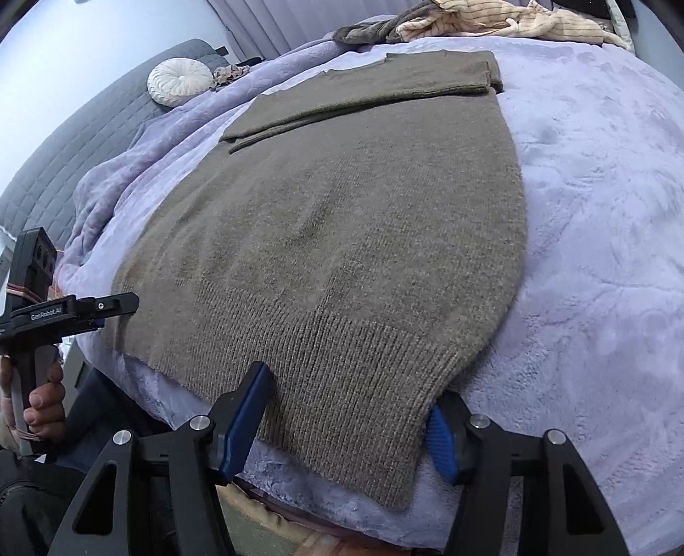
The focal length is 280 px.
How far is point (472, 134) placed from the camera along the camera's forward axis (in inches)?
6.18

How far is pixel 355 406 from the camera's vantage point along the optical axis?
3.58 inches

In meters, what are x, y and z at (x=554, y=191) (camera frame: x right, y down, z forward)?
(0.106, -0.045, 0.107)

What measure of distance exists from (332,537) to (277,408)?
0.483 ft

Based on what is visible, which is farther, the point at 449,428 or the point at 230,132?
the point at 230,132

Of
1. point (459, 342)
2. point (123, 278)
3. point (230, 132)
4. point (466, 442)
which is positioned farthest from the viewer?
point (230, 132)

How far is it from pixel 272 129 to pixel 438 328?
33.4 centimetres

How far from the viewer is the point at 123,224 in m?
0.42

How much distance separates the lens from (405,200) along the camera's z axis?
138mm

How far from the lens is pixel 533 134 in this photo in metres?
0.14

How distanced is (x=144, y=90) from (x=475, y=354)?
1.70m

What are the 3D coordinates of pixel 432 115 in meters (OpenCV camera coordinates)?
(0.073, -0.132, 0.194)

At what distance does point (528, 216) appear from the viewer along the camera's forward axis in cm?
10.6

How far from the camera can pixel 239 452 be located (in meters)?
0.07

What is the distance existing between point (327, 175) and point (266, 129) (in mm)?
229

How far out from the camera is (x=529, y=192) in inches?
4.42

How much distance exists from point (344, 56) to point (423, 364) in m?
0.79

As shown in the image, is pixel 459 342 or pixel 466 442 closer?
pixel 466 442

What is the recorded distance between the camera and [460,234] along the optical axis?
0.11m

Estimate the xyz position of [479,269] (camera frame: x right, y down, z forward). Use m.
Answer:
(0.052, -0.004, 0.099)

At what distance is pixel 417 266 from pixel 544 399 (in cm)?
7.0

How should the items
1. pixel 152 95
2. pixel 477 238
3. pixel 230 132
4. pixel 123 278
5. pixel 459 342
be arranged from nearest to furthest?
pixel 459 342
pixel 477 238
pixel 123 278
pixel 230 132
pixel 152 95

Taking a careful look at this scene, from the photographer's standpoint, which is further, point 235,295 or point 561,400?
point 235,295
